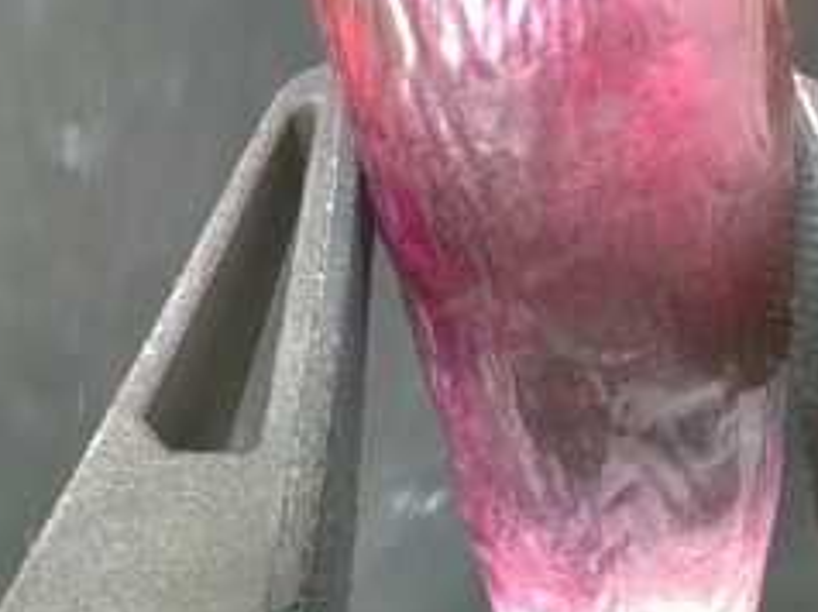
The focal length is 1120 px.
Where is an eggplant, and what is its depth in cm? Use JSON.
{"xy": [544, 42], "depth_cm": 8.9}
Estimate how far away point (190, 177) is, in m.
0.207
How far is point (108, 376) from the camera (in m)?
0.214
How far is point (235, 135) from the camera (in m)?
0.206
